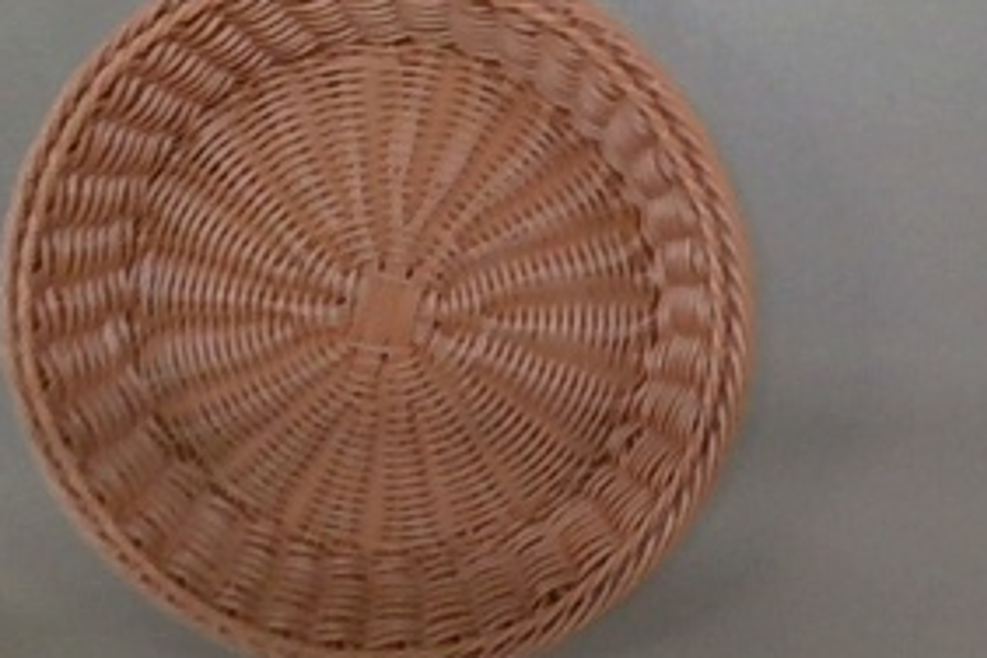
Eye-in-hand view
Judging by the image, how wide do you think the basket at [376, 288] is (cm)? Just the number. 29.1
